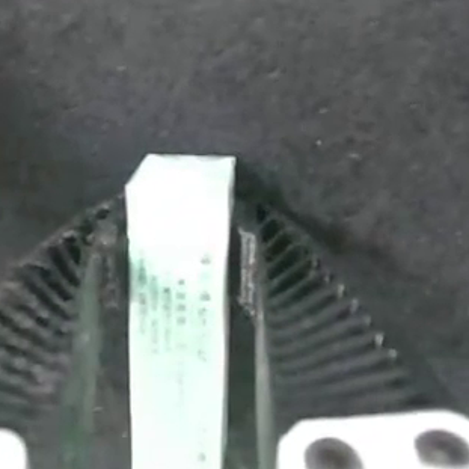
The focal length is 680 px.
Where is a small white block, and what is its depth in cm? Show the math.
Location: (177, 347)
Edge pixels: (128, 324), (228, 327)
Span in pixels = sqrt((228 - 128)**2 + (327 - 324)**2) = 100 px
Actual span ~ 1.8 cm
Distance from the camera = focal length * actual span / span in pixels = 680 * 1.8 / 100 = 12.2 cm
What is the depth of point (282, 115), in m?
0.118
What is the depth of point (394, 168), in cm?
11.9
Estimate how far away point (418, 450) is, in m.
0.077
